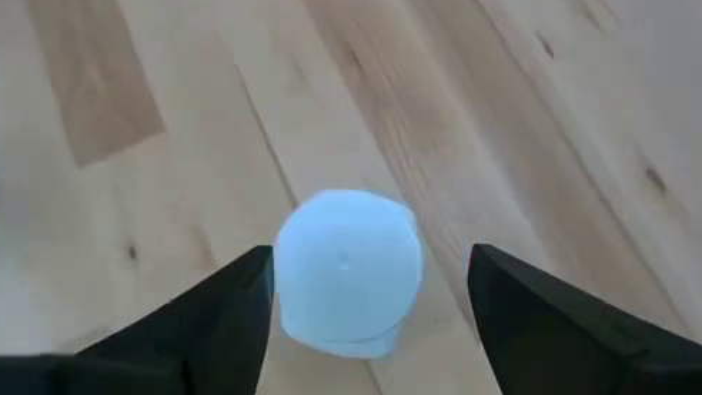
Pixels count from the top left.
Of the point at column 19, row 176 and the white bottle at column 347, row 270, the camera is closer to the white bottle at column 347, row 270.
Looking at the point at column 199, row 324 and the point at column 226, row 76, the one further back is the point at column 226, row 76.
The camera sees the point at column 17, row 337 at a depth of 20 cm.
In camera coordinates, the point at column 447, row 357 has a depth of 19 cm.
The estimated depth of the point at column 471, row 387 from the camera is 19 cm.
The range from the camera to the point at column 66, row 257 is 20 cm.
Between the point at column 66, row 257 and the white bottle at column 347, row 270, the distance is 16 cm.
